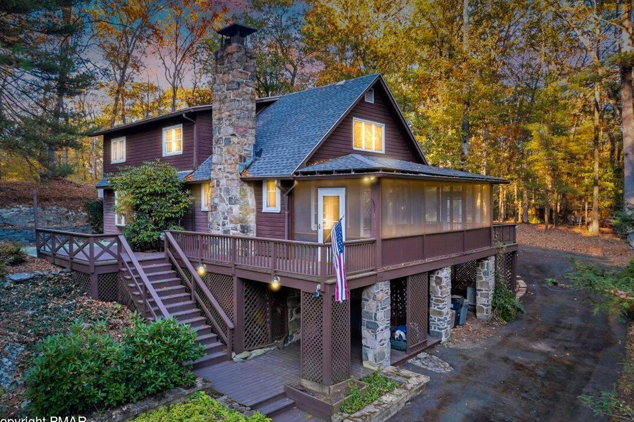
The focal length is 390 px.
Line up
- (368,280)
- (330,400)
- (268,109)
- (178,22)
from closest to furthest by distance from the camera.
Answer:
1. (330,400)
2. (368,280)
3. (268,109)
4. (178,22)

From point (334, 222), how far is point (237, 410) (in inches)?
253

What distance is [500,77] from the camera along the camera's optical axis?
28576mm

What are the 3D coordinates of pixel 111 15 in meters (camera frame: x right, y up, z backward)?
(-15.41, 14.60, -28.20)

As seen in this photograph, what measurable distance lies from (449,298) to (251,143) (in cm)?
914

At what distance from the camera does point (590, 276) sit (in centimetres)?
748

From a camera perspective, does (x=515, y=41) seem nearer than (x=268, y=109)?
No

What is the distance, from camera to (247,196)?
47.2 ft

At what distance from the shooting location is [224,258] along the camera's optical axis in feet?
39.1

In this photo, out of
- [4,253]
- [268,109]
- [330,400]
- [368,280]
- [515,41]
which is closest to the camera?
[330,400]

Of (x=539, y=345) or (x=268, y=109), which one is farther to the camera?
(x=268, y=109)

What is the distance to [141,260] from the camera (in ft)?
41.9

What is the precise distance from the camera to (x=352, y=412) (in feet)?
28.4

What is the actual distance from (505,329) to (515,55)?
24345 millimetres

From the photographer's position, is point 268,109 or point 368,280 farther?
point 268,109

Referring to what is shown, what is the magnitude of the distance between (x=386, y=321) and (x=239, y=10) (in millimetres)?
29815

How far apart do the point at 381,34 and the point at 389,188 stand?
20.6 m

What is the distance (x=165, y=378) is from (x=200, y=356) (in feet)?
4.62

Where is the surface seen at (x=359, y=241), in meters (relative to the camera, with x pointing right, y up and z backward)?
(1.10, -0.80, -10.30)

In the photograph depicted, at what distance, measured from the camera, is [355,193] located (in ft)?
40.0

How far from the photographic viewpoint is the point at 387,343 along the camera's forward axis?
11.2 meters

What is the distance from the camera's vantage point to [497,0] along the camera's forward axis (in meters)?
24.9

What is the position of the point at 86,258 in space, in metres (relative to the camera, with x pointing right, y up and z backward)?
(-7.61, -1.55, -12.54)
